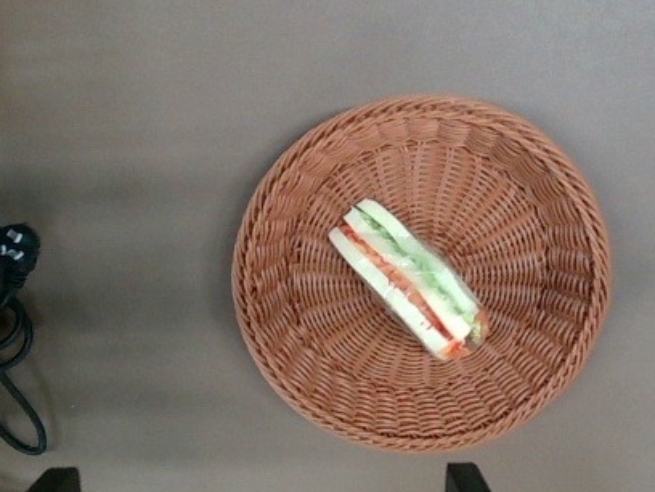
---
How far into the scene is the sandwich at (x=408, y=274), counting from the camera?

Estimated at 451 mm.

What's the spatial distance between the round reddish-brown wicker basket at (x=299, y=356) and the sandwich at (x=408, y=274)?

roughly 140 mm

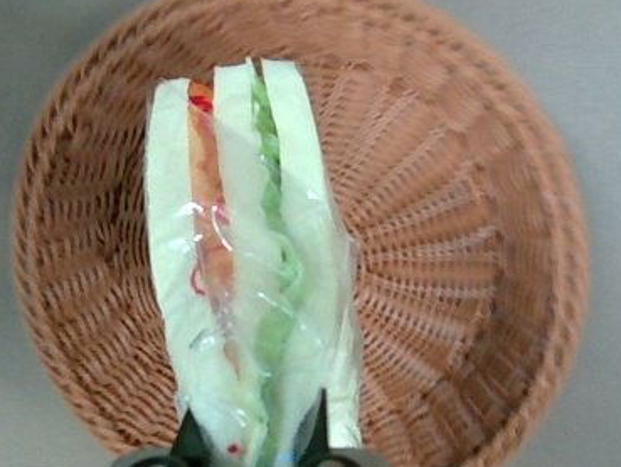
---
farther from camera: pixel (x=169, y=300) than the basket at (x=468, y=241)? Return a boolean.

False

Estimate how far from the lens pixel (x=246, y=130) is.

The camera is 152 mm from pixel (x=246, y=130).

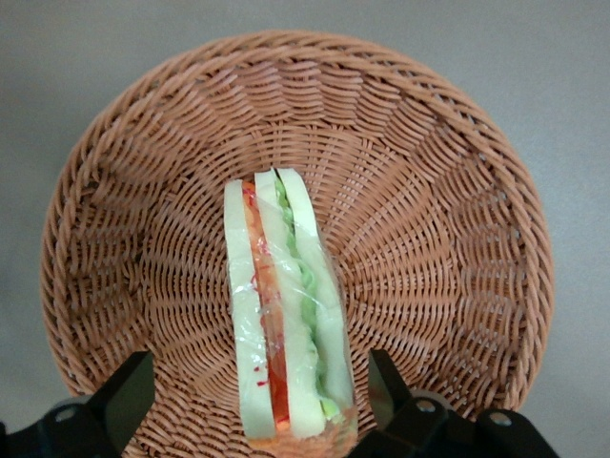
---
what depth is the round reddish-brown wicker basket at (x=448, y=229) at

Close to 239 mm.

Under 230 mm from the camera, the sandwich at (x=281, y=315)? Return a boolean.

True

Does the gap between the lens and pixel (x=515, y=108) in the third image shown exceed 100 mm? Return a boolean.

True

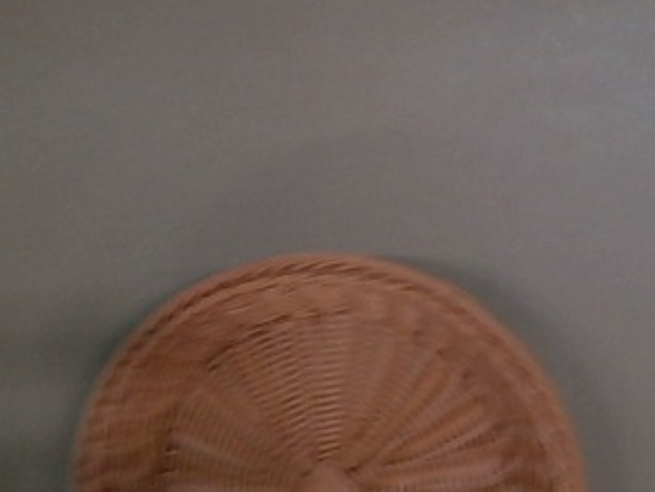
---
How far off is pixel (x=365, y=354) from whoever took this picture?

Its depth is about 518 mm.

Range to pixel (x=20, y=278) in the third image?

278 mm.

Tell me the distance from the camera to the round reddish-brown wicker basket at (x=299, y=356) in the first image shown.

About 536 mm.

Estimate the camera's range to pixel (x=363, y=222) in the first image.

Maybe 488 mm.

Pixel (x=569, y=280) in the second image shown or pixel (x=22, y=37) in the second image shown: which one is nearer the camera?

It's pixel (x=569, y=280) in the second image shown.

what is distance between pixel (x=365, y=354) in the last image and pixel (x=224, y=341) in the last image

Just about 85 mm.

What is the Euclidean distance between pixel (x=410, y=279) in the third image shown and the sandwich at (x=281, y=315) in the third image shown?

The distance is about 114 mm.

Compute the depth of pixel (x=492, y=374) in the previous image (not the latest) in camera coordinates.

About 220 mm from the camera.

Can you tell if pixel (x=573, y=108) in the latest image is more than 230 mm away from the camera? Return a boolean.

True

